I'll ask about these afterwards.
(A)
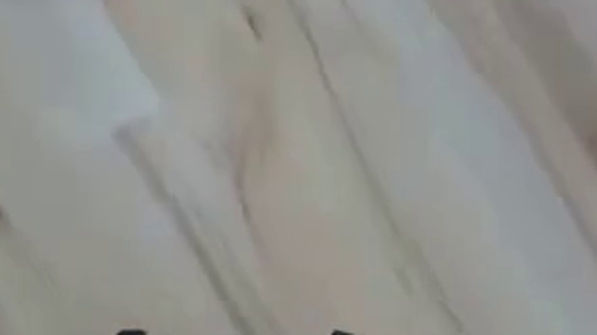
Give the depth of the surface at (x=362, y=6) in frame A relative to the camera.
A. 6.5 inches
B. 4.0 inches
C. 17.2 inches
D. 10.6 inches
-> D
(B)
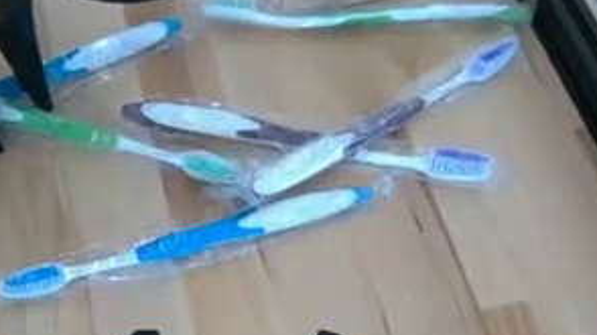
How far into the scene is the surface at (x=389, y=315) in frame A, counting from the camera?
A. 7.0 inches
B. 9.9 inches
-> B
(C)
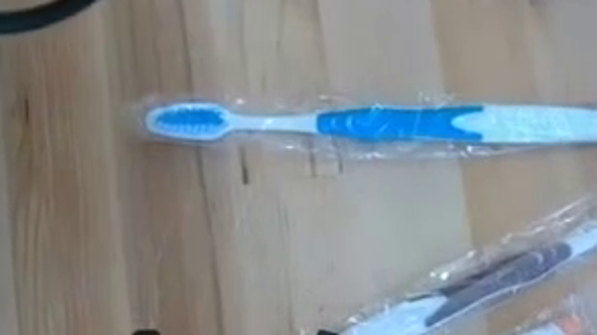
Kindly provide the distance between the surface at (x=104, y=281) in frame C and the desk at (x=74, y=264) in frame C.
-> 0.5 inches
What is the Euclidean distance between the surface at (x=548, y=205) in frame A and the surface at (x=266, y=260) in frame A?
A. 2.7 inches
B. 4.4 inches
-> B
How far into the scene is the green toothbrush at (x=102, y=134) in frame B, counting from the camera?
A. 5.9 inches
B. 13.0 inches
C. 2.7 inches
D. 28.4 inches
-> B
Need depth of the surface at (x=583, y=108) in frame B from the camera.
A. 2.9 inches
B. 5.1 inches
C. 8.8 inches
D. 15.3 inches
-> D
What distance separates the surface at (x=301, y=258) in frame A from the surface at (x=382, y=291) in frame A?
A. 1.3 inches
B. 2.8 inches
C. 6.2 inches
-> A
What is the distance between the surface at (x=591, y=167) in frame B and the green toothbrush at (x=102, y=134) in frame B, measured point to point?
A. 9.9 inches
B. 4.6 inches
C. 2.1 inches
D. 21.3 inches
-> A
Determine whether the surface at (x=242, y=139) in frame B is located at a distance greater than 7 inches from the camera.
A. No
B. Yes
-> B
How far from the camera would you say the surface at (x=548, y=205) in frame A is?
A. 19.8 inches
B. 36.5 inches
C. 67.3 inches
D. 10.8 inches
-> D
